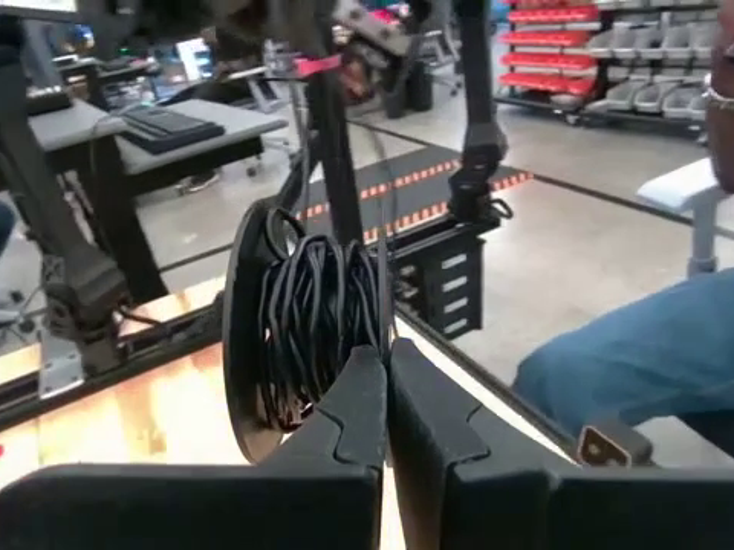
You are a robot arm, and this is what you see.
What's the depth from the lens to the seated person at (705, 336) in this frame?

29.0 inches

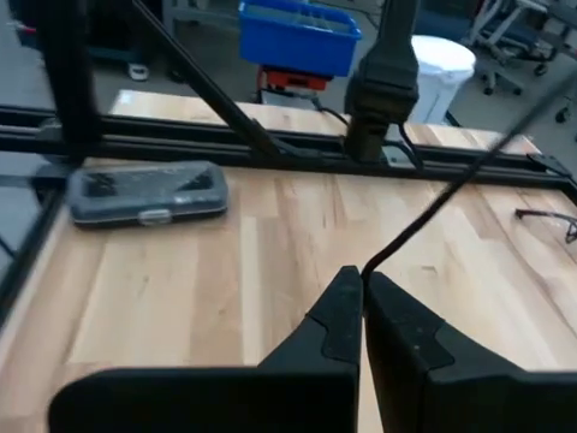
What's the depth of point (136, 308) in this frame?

13.8 inches

